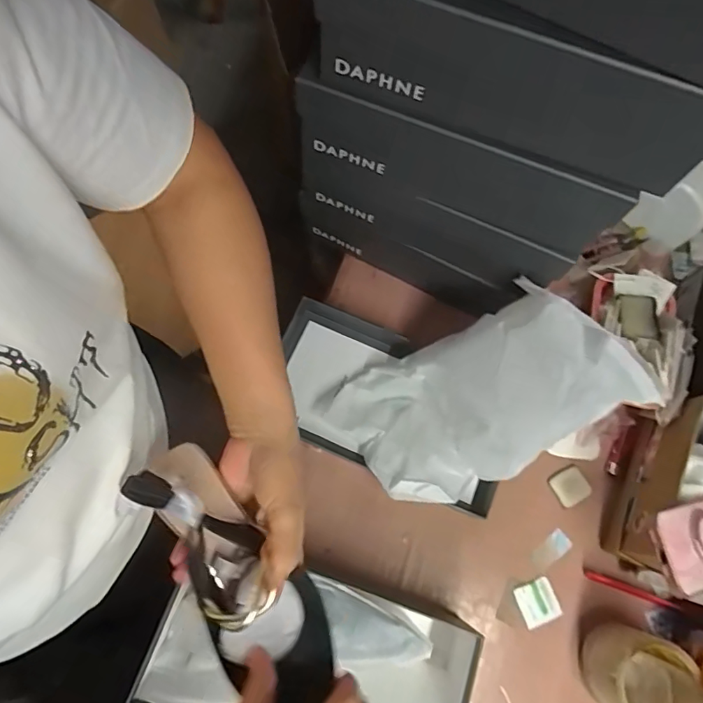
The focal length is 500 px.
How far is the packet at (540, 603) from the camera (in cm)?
57.3
